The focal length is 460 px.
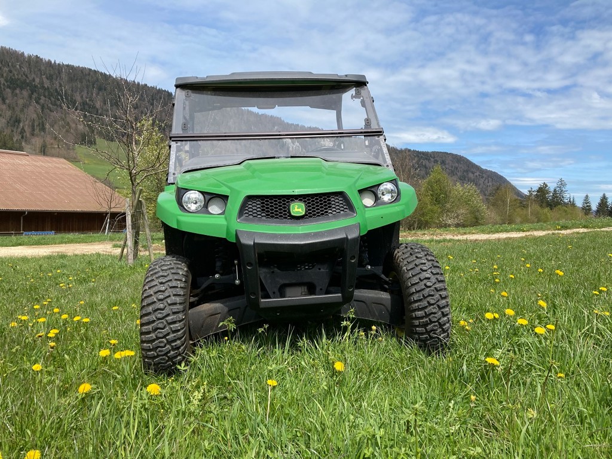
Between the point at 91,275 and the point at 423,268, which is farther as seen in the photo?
the point at 91,275

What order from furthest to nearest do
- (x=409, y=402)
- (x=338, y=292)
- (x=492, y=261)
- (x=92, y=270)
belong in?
(x=92, y=270)
(x=492, y=261)
(x=338, y=292)
(x=409, y=402)

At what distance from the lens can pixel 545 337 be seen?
280cm

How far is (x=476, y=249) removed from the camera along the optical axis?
31.5 feet

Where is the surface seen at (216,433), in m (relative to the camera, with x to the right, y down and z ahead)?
(-0.36, 0.83, 1.88)

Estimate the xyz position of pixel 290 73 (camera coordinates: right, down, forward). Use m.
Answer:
(-0.12, -1.25, 3.72)

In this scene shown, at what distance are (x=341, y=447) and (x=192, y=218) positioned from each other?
1513mm

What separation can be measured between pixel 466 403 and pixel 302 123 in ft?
7.95

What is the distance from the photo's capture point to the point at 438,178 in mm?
65125

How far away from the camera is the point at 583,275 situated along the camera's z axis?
16.4ft

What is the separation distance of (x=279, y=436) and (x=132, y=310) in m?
3.00

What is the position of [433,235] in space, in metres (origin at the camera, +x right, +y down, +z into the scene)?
(5.93, 0.29, 21.70)

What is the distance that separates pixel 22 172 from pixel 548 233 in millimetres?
43070

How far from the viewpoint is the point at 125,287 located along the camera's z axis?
601cm

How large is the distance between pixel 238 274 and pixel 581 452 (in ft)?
6.33

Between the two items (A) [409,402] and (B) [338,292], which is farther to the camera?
(B) [338,292]

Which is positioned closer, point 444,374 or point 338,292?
point 444,374

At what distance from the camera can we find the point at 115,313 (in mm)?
4250

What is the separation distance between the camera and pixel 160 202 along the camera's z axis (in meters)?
2.93

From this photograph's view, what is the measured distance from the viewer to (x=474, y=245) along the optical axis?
36.1 ft

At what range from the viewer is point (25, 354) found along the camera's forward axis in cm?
299

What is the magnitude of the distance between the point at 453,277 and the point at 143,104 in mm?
8510

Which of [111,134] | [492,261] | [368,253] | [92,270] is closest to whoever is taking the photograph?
[368,253]
